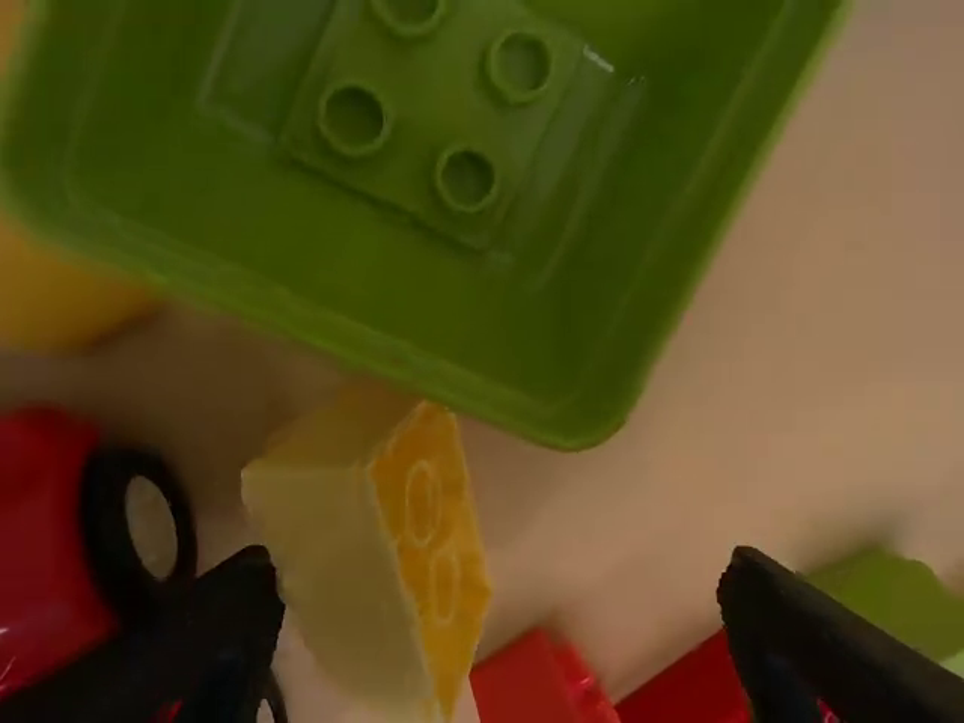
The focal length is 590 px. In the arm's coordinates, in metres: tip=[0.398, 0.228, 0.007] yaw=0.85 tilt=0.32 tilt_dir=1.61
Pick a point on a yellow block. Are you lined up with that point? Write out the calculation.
Yellow block: at (439, 526)
Where the gripper would land: (493, 569)
Gap right in the picture ≈ -0.009 m
Gap up in the picture ≈ 0.012 m
Picture right, in the arm's axes = (cos(yaw), sin(yaw)) = (cos(0.85), sin(0.85)) = (0.660, 0.751)
Picture up, in the arm's axes = (-sin(yaw), cos(yaw)) = (-0.751, 0.660)
Move = gap right × picture right + gap up × picture up = -0.009 × (0.660, 0.751) + 0.012 × (-0.751, 0.660) = (-0.015, 0.001) m
New position = tip + move = (0.398, 0.228) + (-0.015, 0.001) = (0.383, 0.229) m
Length of the move = √((-0.015)² + 0.001²) = 0.015 m
Lined up (within 0.02 m)? 0.015 < 0.02, so yes
